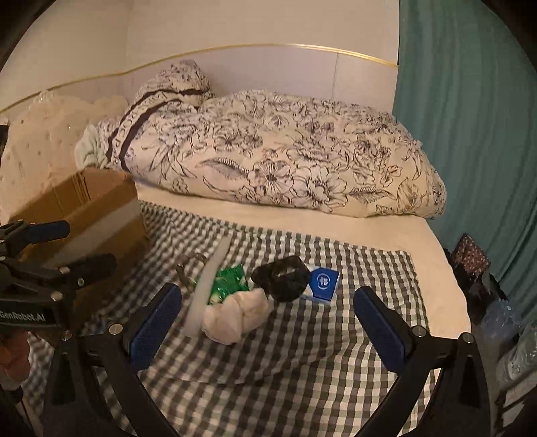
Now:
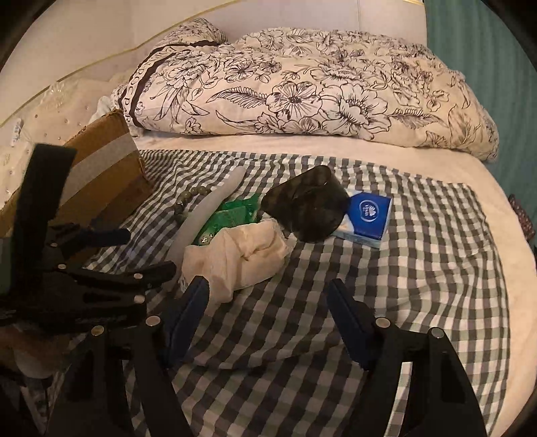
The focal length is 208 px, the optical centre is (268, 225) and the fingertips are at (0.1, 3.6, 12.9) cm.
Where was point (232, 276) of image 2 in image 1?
[239, 327]
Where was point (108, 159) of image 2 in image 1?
[120, 220]
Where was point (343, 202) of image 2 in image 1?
[306, 276]
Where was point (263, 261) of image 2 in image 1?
[255, 316]
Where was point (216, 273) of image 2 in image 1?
[230, 325]
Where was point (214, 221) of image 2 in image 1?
[217, 285]
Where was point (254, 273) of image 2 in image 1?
[251, 324]
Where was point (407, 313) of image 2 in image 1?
[347, 344]
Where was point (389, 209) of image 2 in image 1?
[337, 279]
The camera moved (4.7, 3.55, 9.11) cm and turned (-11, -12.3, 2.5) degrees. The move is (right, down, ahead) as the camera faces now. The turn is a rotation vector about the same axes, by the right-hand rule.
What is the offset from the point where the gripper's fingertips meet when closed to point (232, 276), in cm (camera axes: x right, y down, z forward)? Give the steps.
Same point in image 1: (239, 327)
Lens distortion: small
Corrected for the turn = (239, 327) rotated by (11, 12.3, -2.5) degrees = (288, 281)
Shift in x = 288 − 232 = 56 px
Pixels from centre = 288 − 268 = 20 px
Depth = (focal length × move right − pixels from centre × move ahead) ÷ shift = (208 × 4.7 − 20 × 9.11) ÷ 56 = (977.6 − 182.2) ÷ 56 = 795.4 ÷ 56 = 14.2 cm
Right of the camera = (x − centre x) × depth ÷ focal length = (232 − 268) × 14.2 ÷ 208 = -2.5 cm
Down from the camera = (y − centre y) × depth ÷ focal length = (276 − 225) × 14.2 ÷ 208 = 3.5 cm
Offset = (right, down, depth) − fingertips = (-2.5, 3.5, 14.2) − (0.1, 3.6, 12.9) = (-2.6, -0.1, 1.3) cm
Between the fingers? maybe
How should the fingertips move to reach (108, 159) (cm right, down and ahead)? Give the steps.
Same point in image 1: (120, 220)
Lens distortion: too large to triangulate
Estimated depth ≈ 20.4 cm
Right of the camera ≈ -21.2 cm
Down from the camera ≈ -8.8 cm
Offset = (right, down, depth) − fingertips = (-21.2, -8.8, 20.4) − (0.1, 3.6, 12.9) = (-21.3, -12.4, 7.5) cm
Between the fingers? no
